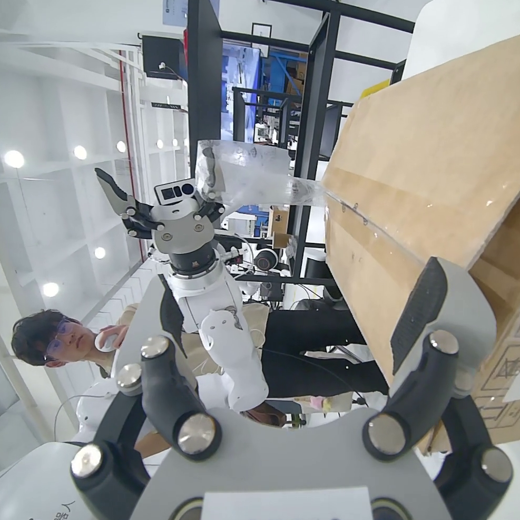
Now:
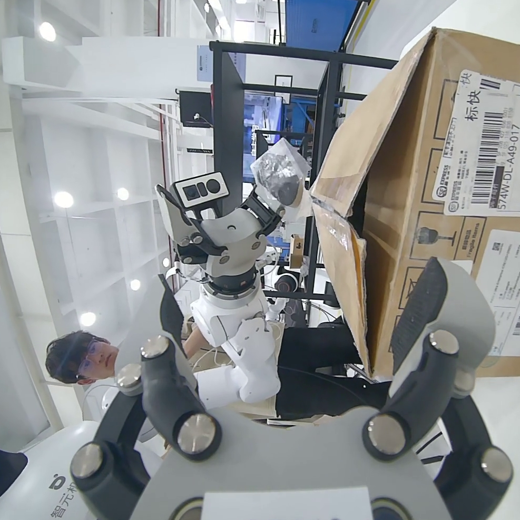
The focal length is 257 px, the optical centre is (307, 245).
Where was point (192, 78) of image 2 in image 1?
[157, 21]
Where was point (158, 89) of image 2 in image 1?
[118, 33]
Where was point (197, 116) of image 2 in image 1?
[163, 66]
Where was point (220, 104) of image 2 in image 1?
[196, 55]
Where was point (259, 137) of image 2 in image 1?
[236, 95]
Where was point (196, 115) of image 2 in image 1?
[162, 65]
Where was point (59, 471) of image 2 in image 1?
[34, 511]
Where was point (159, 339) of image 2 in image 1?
on the gripper
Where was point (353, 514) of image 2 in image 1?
on the gripper
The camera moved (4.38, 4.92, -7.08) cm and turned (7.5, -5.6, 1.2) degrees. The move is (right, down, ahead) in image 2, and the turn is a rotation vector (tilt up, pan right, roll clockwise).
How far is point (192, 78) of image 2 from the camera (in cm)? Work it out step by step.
Match in image 1: (157, 21)
Lens distortion: too large to triangulate
Depth: about 324.3 cm
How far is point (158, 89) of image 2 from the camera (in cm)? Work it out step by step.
Match in image 1: (118, 33)
Lens distortion: too large to triangulate
Depth: about 327.7 cm
